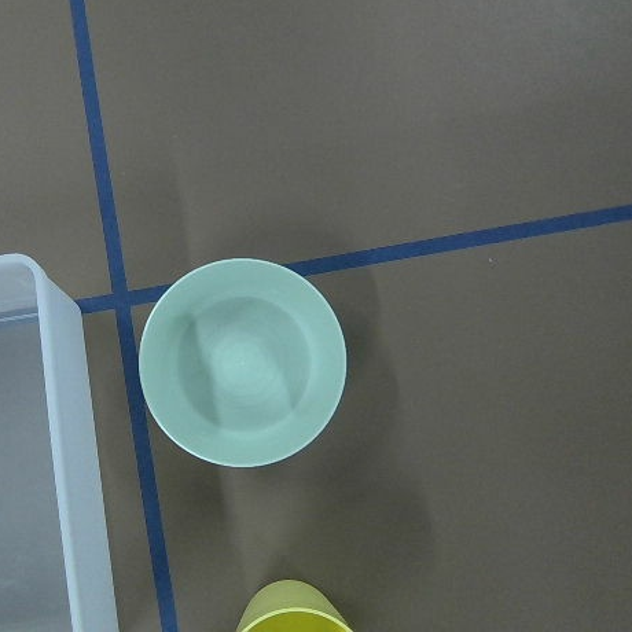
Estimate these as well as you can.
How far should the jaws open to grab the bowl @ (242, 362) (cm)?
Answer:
12.0cm.
